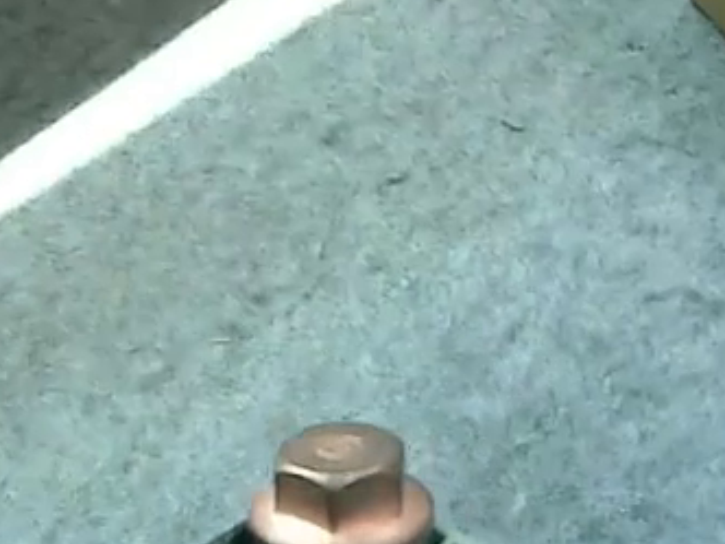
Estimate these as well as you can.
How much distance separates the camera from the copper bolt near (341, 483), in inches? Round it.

approximately 4 in

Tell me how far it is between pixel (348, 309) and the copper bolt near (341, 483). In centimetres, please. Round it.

approximately 21 cm

